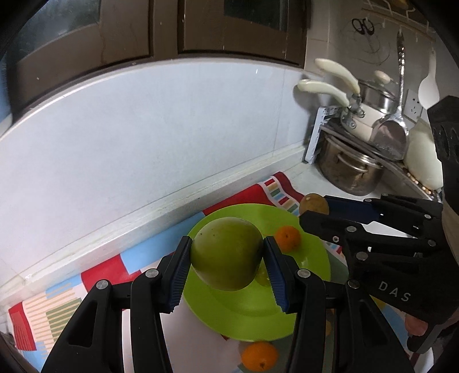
<question>Nudge the large green fruit seen at (227, 246) a little rightward in the picture: are the yellow fruit seen at (313, 202) and the large green fruit seen at (227, 246) then closer together or further apart?</question>
<answer>closer together</answer>
<question>If the arm must stay on the far side of the yellow fruit seen at (313, 202) from the large green fruit seen at (227, 246), which side of the yellow fruit seen at (313, 202) should it be on, left or right?</question>
<answer>right</answer>
